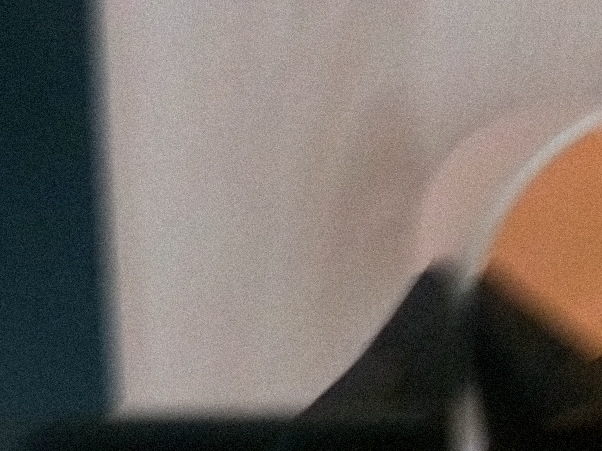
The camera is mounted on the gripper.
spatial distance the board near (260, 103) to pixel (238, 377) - 9.3 centimeters
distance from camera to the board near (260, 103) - 19.0 centimeters
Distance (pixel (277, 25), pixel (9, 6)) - 9.1 centimeters
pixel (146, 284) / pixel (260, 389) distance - 5.2 centimeters
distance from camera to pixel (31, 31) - 20.6 centimeters
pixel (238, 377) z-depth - 20.6 centimeters
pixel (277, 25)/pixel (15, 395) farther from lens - pixel (15, 395)
